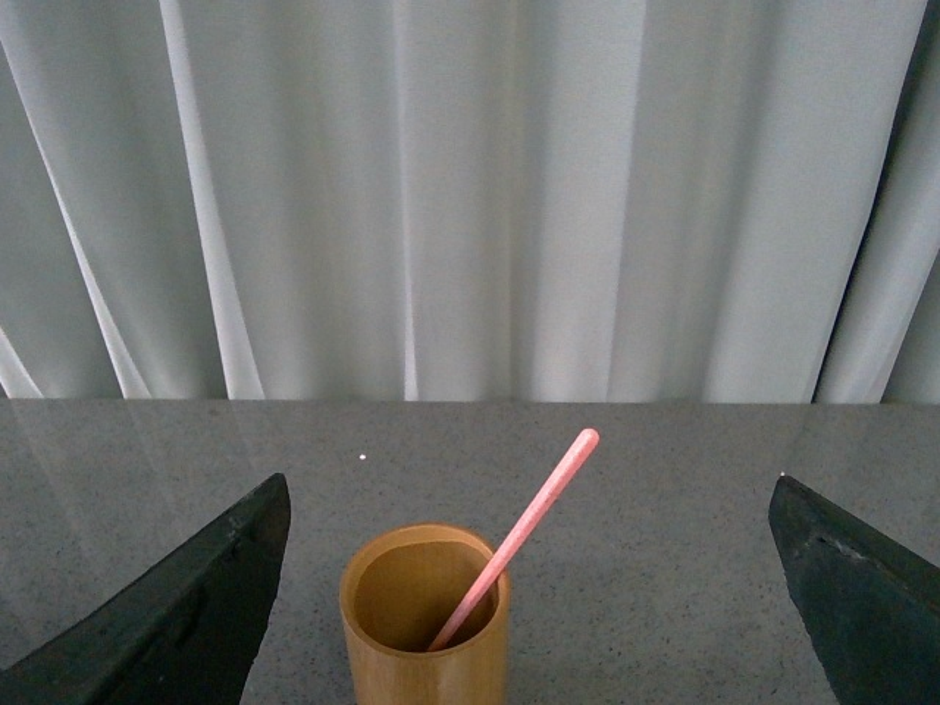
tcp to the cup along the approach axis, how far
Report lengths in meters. 0.139
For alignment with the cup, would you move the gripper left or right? left
